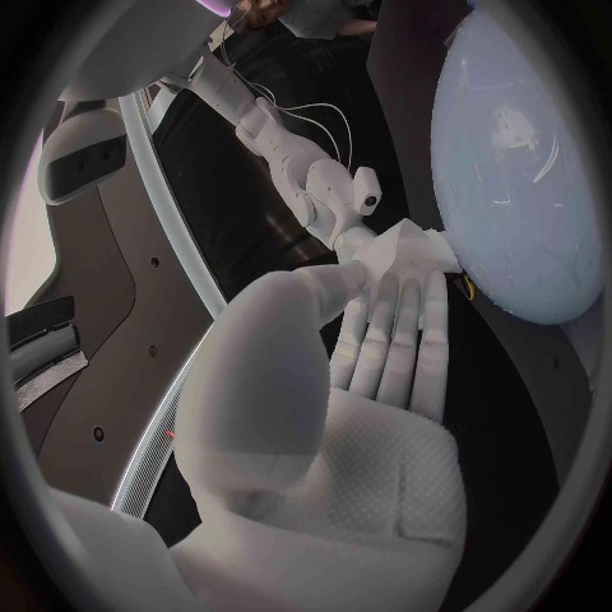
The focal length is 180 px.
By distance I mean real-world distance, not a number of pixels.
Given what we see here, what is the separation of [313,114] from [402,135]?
665 millimetres

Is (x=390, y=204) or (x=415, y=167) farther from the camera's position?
(x=390, y=204)

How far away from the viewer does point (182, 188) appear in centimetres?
111.9

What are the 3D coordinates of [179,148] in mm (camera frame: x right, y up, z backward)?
(-1074, 1060, -975)

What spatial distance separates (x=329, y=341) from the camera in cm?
87.5

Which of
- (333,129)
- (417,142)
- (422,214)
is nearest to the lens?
(417,142)

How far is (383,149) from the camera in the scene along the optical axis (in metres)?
0.777

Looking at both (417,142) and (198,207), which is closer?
(417,142)

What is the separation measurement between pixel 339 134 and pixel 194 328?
1.464 m

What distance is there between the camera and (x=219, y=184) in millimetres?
1057

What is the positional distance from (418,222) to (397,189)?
0.545 m

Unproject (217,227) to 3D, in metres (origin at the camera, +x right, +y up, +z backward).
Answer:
(-0.715, 0.503, -1.209)

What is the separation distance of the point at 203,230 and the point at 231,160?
0.536 metres

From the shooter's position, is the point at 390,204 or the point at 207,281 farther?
the point at 207,281

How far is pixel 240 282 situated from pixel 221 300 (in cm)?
25.4

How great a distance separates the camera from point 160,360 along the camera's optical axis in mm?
914

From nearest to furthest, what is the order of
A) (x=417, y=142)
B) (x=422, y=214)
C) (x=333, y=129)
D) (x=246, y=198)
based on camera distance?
(x=417, y=142), (x=422, y=214), (x=333, y=129), (x=246, y=198)

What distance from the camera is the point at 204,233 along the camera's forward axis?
4.145ft

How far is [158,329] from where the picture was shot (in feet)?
3.095

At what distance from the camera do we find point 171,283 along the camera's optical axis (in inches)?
42.32

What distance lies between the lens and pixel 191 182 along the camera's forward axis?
108.9 cm

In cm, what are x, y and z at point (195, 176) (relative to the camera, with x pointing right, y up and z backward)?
(-89.1, 83.1, -106.0)

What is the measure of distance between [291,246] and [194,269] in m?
0.852
